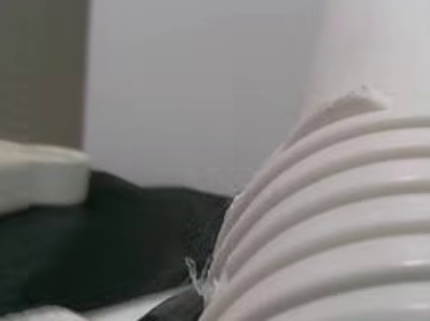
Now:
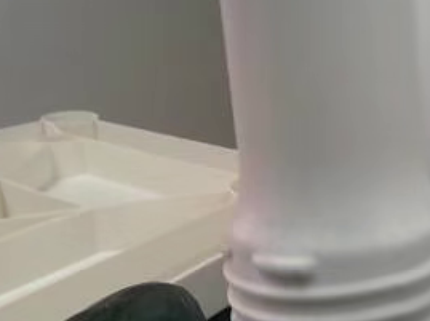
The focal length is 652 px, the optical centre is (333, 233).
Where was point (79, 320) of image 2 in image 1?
on the gripper
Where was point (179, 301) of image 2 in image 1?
on the gripper
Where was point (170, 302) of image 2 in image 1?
on the gripper
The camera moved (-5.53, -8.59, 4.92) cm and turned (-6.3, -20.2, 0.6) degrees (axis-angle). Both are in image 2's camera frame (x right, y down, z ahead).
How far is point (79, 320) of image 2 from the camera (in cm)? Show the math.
Same point in image 1: it moves with the camera, so can't triangulate
Estimated depth ≈ 7.7 cm
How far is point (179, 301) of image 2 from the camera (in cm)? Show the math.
Same point in image 1: it moves with the camera, so can't triangulate
Estimated depth ≈ 9.4 cm
